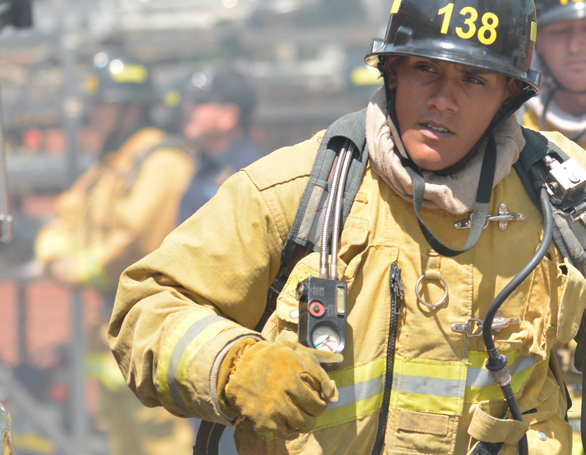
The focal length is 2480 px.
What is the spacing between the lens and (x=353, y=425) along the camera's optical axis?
4.77 metres

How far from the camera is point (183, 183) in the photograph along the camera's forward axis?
12.8 metres

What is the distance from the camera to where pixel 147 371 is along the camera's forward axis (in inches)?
186

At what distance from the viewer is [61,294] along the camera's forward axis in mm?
27565

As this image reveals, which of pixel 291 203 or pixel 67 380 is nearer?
pixel 291 203

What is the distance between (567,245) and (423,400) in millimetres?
465

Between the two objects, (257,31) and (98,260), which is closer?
(98,260)

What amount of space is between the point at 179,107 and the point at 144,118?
0.30 m

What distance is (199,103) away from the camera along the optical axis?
12.6 metres

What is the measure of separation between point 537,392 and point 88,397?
1172cm

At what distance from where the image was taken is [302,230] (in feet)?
15.9

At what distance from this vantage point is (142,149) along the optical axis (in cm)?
1298

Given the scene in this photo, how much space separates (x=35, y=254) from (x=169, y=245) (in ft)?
33.9

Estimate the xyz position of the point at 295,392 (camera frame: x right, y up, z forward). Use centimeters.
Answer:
(0, -29, 431)

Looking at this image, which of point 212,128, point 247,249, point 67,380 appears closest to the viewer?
point 247,249

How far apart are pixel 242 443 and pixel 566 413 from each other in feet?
3.96

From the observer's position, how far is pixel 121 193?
1311 centimetres

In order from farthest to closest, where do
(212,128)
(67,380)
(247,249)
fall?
1. (67,380)
2. (212,128)
3. (247,249)

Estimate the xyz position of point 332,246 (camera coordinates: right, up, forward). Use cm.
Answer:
(8, -4, 478)

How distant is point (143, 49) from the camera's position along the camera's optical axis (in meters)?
17.9

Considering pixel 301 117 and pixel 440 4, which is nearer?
pixel 440 4

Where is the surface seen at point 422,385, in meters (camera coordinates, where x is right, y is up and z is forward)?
(0.26, -0.31, 4.89)

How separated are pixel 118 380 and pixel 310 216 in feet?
26.3
